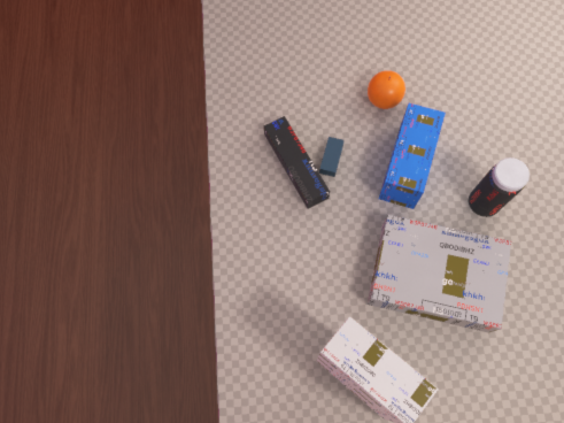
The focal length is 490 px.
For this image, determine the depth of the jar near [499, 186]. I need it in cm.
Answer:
80.6 cm.
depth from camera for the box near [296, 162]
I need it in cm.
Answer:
93.1 cm.
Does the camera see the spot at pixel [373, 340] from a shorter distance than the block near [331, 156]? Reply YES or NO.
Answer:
YES.
